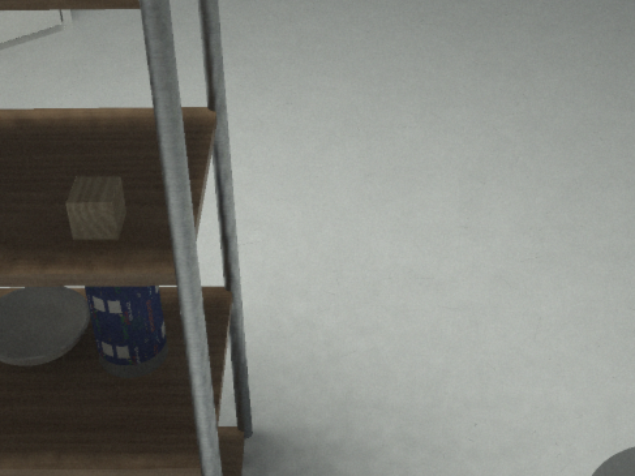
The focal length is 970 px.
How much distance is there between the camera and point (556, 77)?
1686 mm

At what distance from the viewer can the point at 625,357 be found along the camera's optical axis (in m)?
1.14

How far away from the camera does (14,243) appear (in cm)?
66.8

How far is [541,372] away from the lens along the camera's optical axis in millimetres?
1125

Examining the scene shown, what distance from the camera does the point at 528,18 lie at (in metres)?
1.88

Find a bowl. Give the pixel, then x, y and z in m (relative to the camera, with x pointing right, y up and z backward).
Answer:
(33,325), at (-0.259, -0.079, -0.887)

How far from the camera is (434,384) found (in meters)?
1.11

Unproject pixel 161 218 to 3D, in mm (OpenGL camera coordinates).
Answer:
(-111, 14, -688)

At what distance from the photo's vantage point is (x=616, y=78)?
167.9 cm

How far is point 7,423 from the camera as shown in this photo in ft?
2.62

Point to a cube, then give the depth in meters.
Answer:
(97, 208), 0.653 meters

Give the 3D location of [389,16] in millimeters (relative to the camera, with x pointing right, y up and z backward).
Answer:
(140, 434, -1894)
